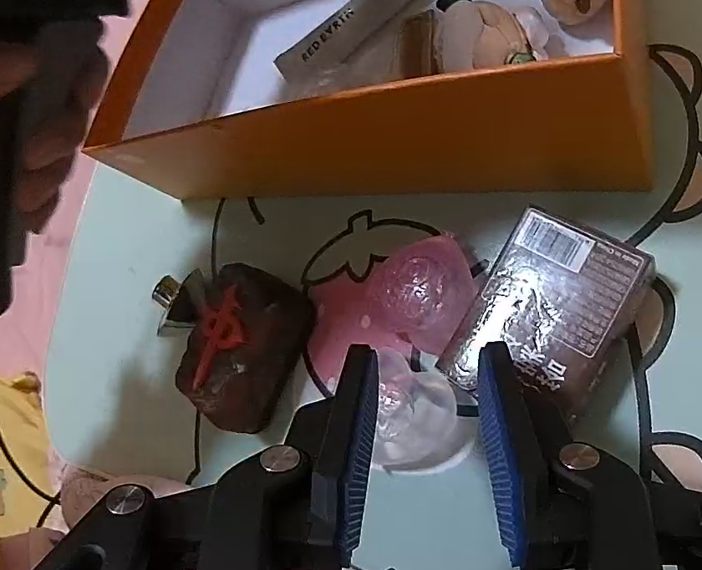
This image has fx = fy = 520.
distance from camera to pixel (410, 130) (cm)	13.5
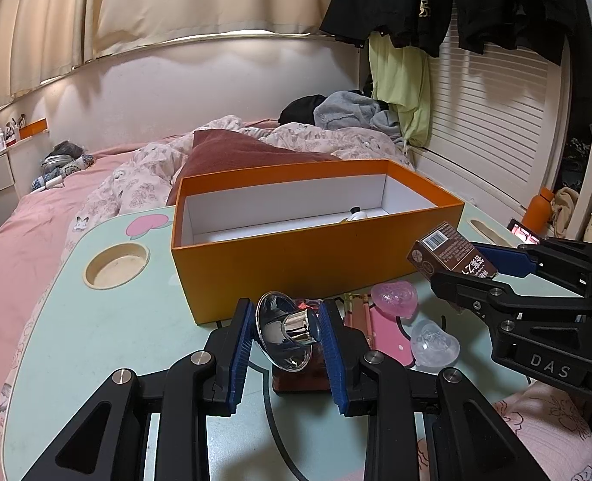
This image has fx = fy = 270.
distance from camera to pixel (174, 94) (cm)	101.8
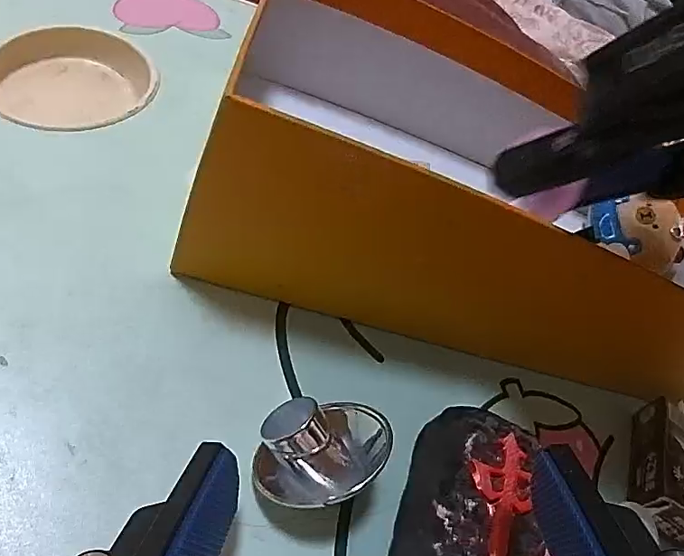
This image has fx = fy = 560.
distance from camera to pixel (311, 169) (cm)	13.2
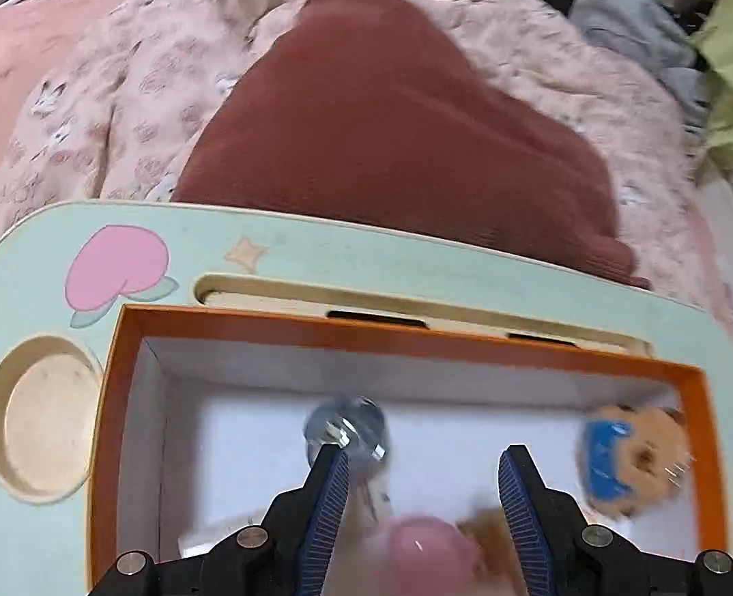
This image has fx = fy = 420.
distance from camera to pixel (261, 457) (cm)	16.2
